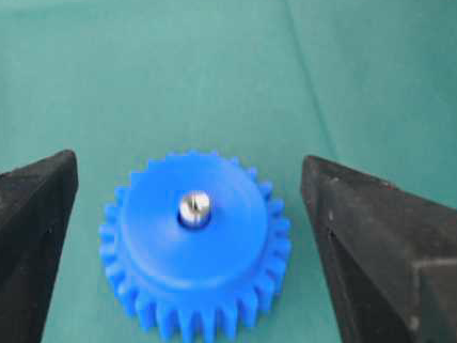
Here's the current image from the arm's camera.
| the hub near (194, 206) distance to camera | 10.6 inches. |
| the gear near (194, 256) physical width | 3.1 inches. |
